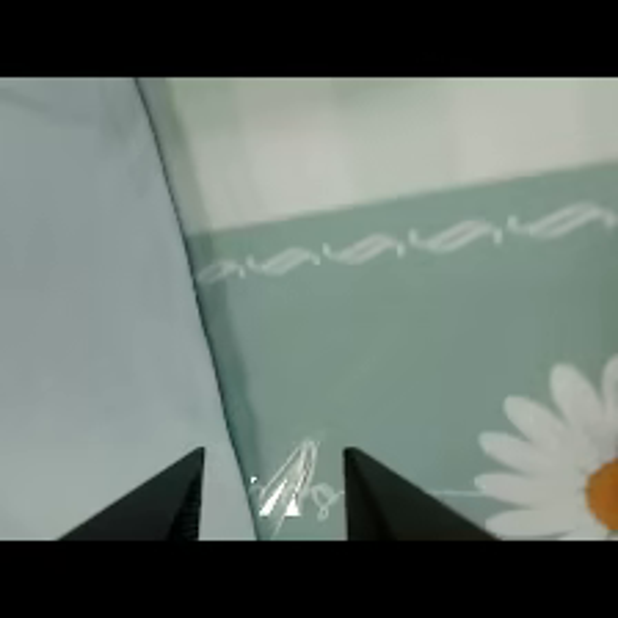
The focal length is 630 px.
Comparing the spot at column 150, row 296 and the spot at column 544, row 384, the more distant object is the spot at column 150, row 296.
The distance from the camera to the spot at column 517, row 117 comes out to 8.6 inches.
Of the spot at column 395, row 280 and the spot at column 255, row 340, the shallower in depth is the spot at column 395, row 280.
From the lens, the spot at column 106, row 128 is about 11.4 inches away.
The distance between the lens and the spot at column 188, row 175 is 11.1 inches.
